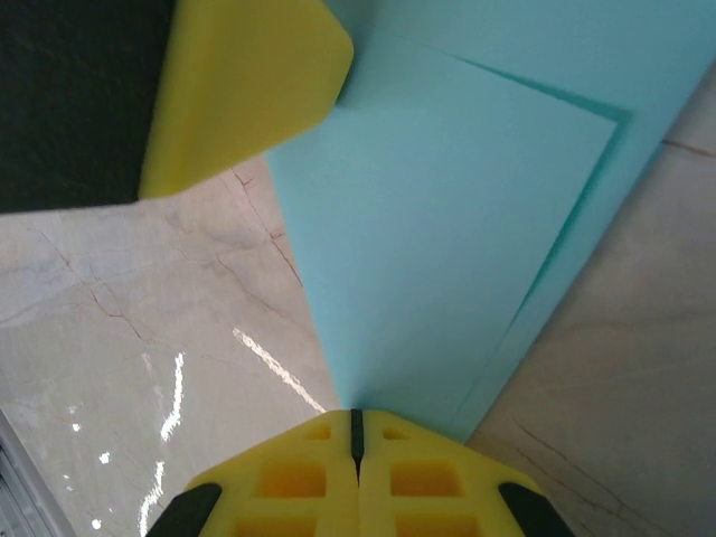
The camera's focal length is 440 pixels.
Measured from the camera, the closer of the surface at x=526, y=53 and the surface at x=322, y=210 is the surface at x=526, y=53.
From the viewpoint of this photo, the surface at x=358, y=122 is 3.1 inches away.
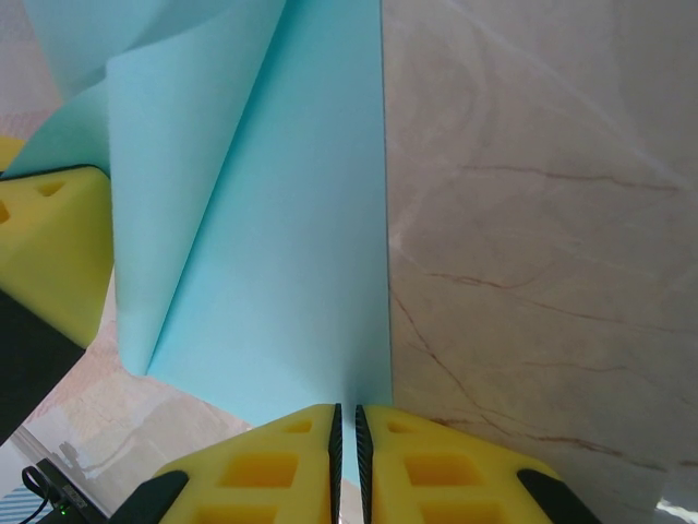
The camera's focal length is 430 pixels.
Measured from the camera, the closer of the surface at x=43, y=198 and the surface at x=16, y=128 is the surface at x=43, y=198.
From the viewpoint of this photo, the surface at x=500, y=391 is 2.7 inches away.
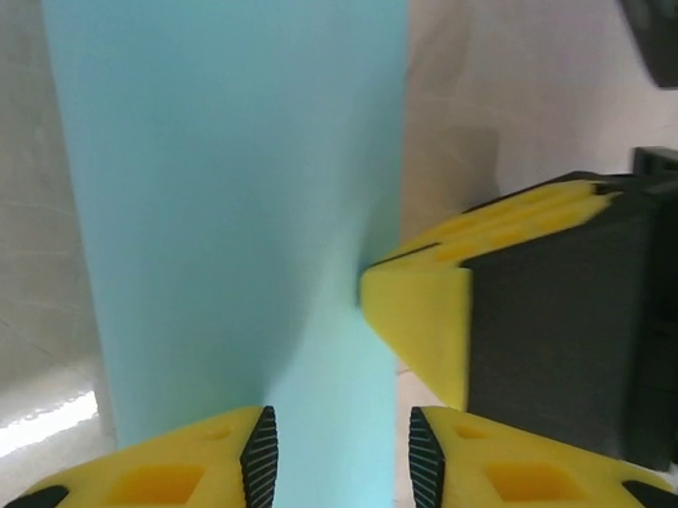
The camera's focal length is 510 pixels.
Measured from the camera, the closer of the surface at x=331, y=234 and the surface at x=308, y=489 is the surface at x=331, y=234.
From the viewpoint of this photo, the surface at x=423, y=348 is 4.6 inches away.
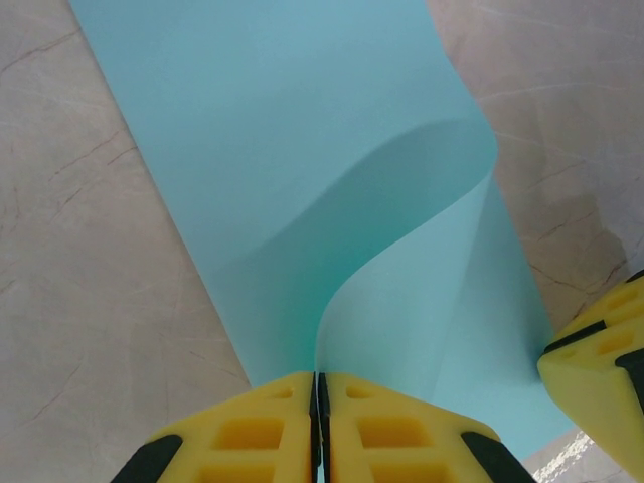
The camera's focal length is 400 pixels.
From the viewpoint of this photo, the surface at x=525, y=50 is 5.0 inches away.
